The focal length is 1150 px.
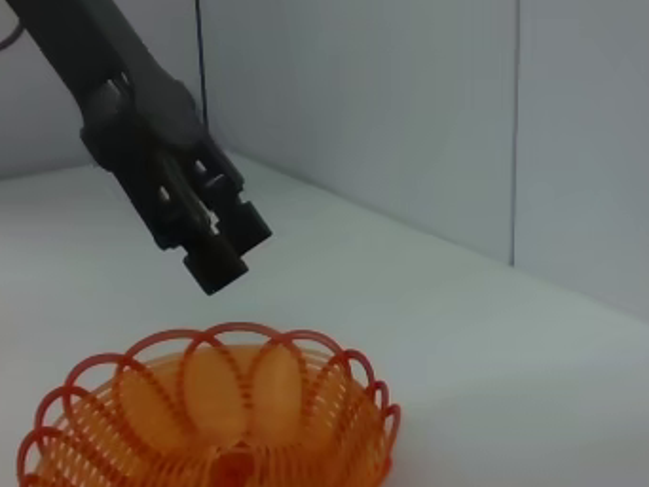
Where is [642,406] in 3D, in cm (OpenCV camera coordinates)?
(14.2, 7.3, 51.4)

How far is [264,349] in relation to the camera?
17.40 inches

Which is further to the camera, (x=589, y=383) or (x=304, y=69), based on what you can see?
(x=304, y=69)

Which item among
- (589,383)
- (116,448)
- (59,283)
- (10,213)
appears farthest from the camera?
(10,213)

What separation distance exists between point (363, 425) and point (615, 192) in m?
0.248

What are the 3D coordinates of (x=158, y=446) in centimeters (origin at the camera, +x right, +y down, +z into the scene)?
(-6.1, 7.5, 43.0)

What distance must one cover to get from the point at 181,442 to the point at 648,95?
28.6 cm

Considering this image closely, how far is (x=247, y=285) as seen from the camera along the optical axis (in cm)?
66.8

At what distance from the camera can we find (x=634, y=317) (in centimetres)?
60.3

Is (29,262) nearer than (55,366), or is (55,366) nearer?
(55,366)

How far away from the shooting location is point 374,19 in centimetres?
73.4

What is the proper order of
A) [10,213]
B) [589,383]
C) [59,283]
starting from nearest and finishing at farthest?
[589,383] → [59,283] → [10,213]

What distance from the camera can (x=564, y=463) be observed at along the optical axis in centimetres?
47.1

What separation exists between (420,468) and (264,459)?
0.079 metres

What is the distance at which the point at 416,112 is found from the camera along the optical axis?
72.0 centimetres

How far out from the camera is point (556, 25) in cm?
59.8

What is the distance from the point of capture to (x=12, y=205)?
2.724 feet

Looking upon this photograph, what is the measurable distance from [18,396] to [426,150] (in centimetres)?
30.1

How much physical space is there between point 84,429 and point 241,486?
0.195 feet

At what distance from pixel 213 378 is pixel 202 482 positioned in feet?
0.139

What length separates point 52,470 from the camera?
0.398 meters

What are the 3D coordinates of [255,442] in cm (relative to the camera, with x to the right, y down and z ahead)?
(-2.6, 7.4, 43.2)
